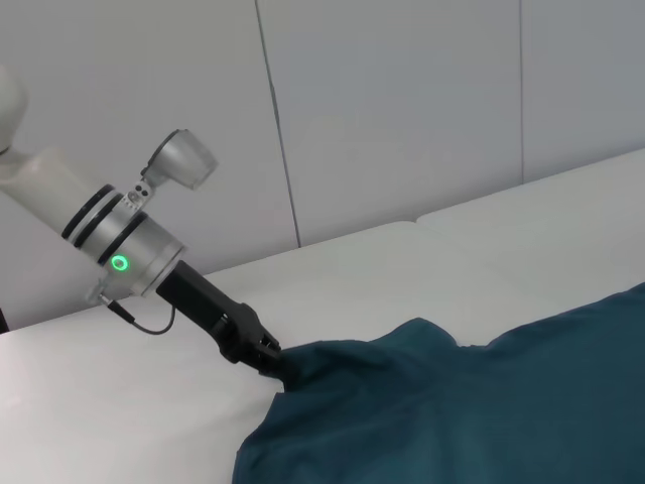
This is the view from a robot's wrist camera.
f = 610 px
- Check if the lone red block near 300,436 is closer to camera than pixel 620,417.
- The camera can't see the lone red block from here.
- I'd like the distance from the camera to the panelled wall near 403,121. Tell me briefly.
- 86.7 centimetres.
